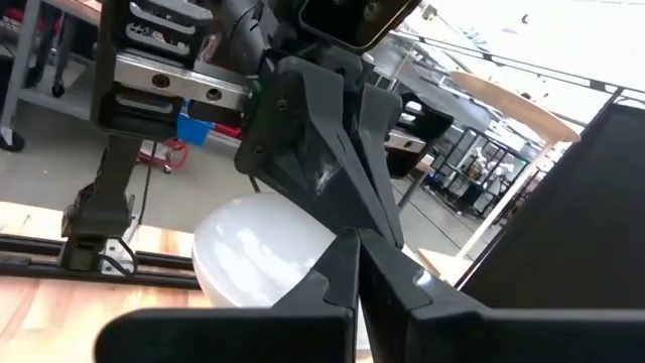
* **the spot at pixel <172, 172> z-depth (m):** 2.579
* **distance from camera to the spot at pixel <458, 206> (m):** 5.473
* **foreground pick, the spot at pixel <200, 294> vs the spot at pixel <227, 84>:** spot at pixel <227, 84>
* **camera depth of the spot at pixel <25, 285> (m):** 0.506
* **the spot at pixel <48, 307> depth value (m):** 0.498
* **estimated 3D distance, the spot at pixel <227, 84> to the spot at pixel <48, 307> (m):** 0.571
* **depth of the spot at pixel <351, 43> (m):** 0.177
